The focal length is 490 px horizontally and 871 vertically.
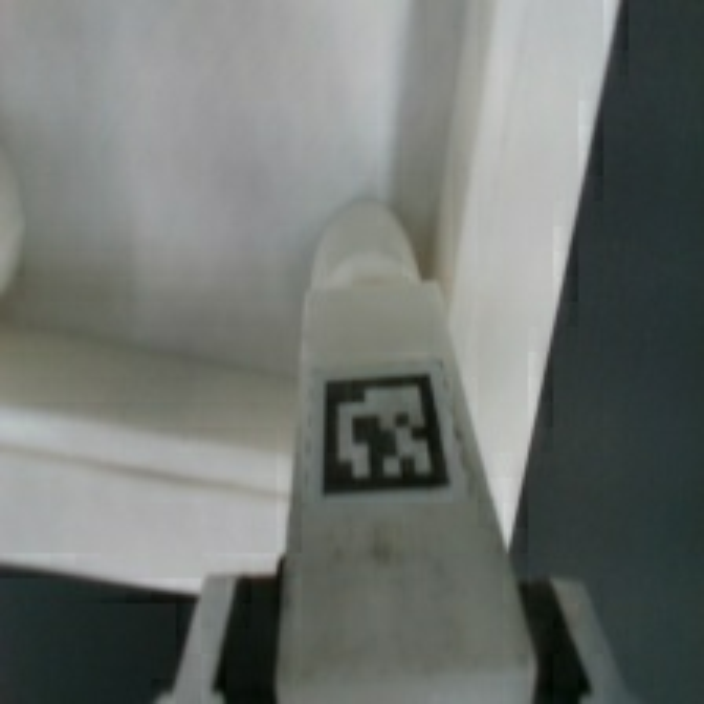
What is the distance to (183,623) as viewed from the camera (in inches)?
7.15

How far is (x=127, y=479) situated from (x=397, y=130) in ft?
0.30

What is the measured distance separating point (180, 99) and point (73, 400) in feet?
0.18

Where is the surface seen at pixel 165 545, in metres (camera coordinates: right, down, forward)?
(-0.053, 0.031, 0.137)

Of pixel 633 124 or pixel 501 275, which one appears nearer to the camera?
pixel 501 275

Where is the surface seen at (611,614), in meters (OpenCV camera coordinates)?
(0.096, 0.057, 0.189)

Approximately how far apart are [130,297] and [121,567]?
45 millimetres

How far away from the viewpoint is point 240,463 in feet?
0.45

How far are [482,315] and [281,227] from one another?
61mm

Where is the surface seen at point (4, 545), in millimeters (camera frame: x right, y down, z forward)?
(-96, 31, 135)

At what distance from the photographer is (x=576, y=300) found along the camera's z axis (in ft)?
0.52

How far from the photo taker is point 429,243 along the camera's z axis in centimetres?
15.0

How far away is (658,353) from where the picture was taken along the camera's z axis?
0.16 m

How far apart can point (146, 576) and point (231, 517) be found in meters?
0.03

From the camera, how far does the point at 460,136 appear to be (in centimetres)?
13.0

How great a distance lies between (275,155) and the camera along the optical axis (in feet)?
0.47

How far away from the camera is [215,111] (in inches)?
5.48

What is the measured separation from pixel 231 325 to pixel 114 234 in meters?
0.04

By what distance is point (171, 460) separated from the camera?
13.6 centimetres
